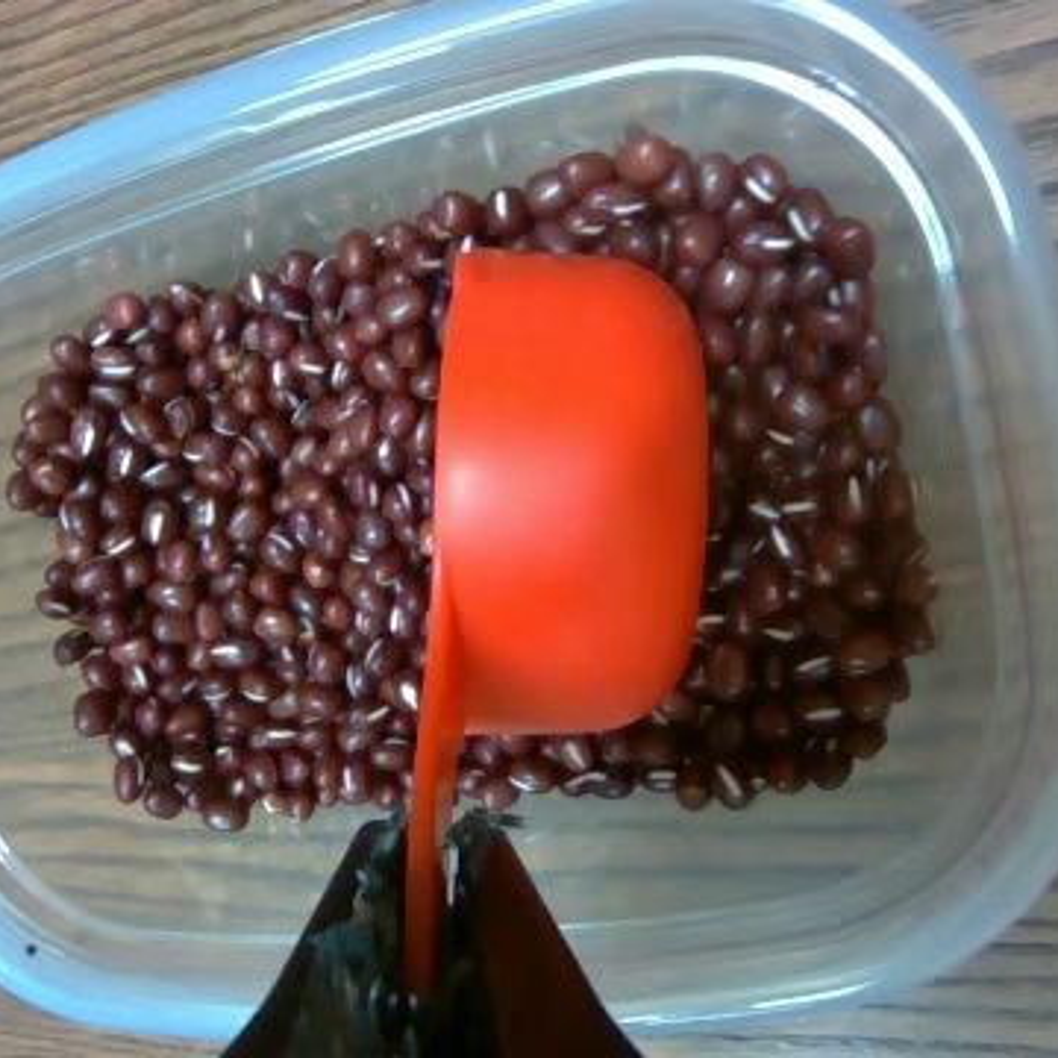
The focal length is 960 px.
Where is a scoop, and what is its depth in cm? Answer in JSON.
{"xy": [571, 412], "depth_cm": 9.9}
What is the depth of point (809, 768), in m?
0.133
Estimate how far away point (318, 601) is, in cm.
14.7
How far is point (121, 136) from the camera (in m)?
0.114
